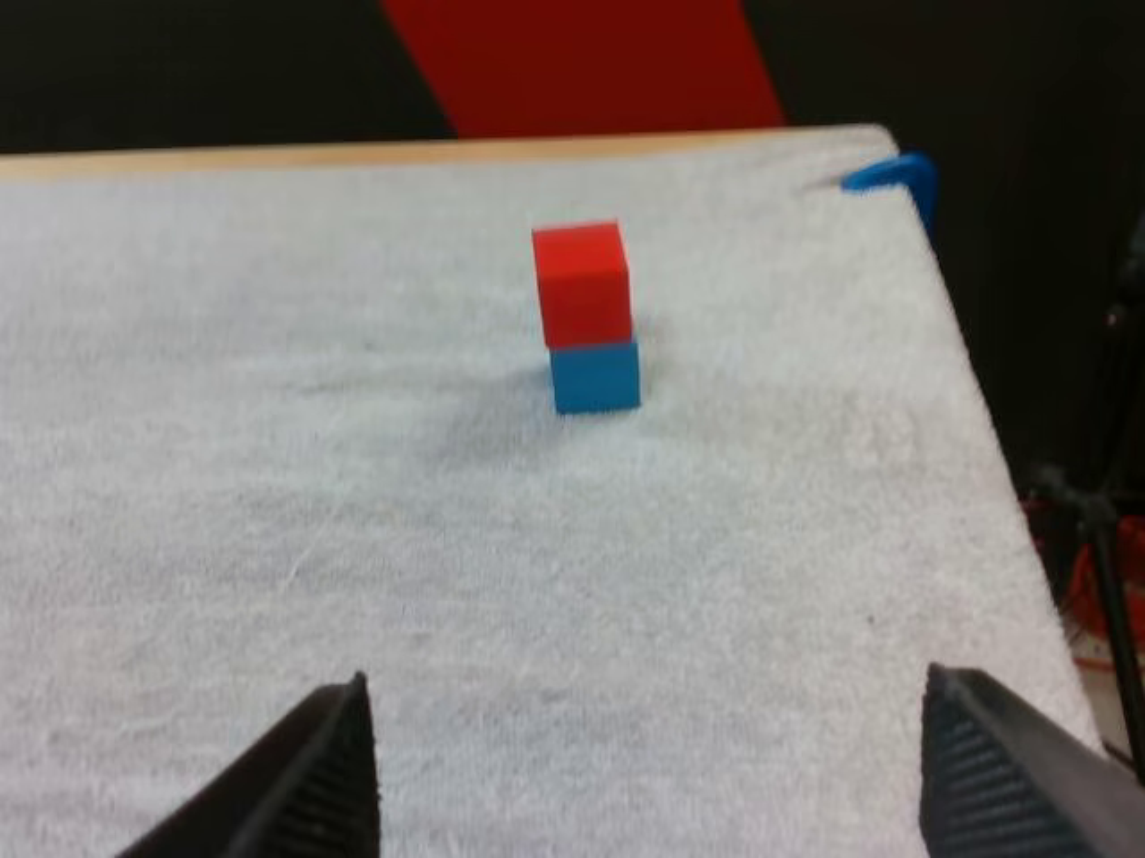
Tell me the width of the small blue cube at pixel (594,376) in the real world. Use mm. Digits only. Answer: 38
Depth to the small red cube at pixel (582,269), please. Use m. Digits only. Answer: 0.458
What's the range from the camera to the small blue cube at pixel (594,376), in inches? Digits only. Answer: 19.5
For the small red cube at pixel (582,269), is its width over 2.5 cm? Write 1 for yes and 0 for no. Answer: 1
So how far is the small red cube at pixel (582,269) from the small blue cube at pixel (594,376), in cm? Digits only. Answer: 5.6
